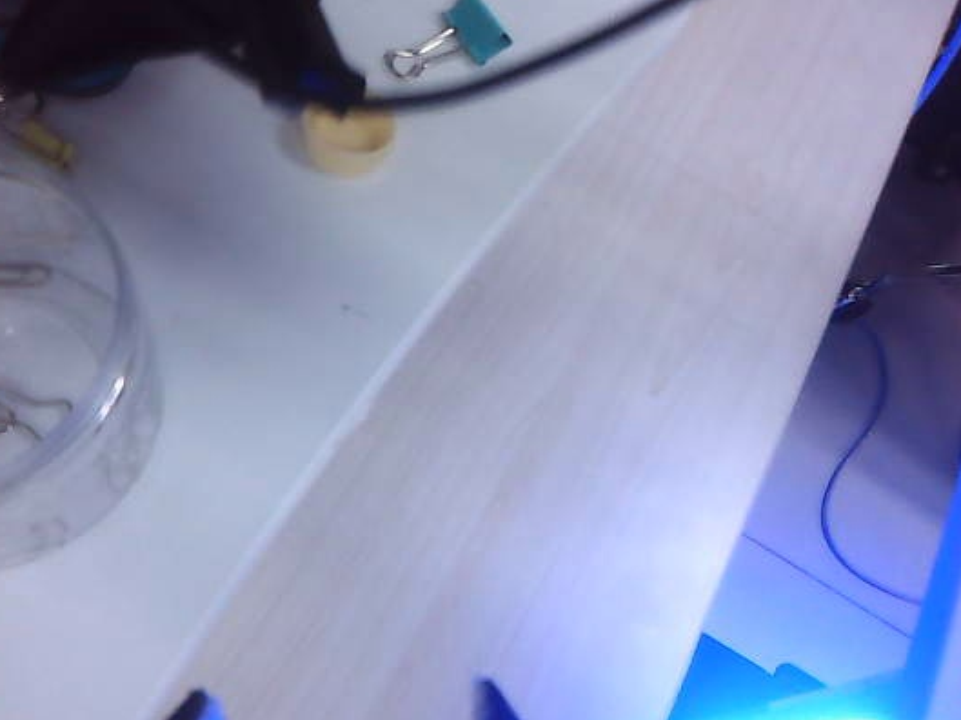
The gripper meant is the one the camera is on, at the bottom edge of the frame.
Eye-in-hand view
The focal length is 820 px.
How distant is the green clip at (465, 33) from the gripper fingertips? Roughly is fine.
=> Approximately 11 inches.
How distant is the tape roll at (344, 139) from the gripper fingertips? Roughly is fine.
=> Approximately 9 inches.
